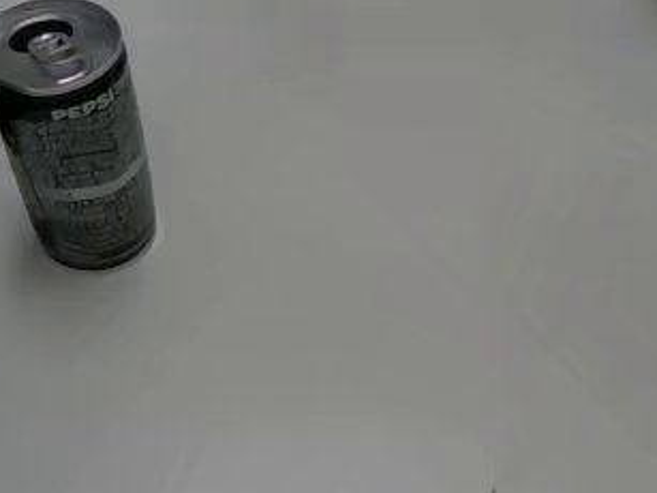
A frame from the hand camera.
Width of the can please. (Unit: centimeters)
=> 4.9 cm
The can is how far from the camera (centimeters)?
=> 28.2 cm
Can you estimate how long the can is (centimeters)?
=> 10.7 cm
